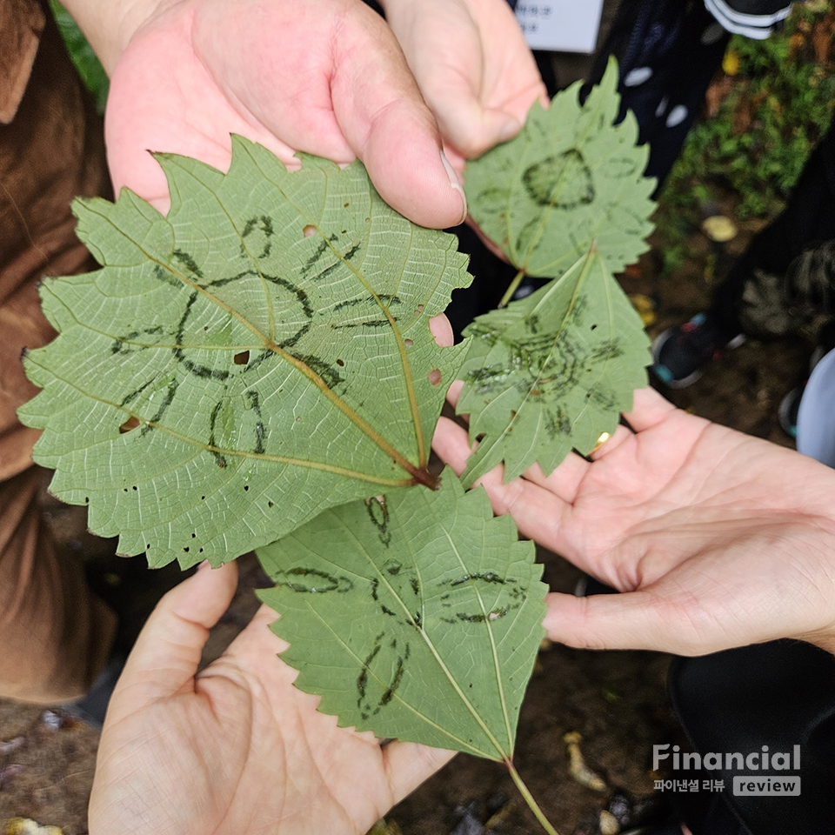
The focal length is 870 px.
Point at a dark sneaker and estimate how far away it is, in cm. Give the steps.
Pixel: (689, 350)
Edges: (654, 372), (740, 333)
Apparent span = sqrt((740 - 654)^2 + (372 - 333)^2) = 94 px
Actual span: about 18.0 cm
Depth = focal length * actual span / apparent span = 870 * 18.0 / 94 = 166.6 cm
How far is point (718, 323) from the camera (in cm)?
165.0
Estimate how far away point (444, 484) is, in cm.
85.7
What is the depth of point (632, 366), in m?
0.970
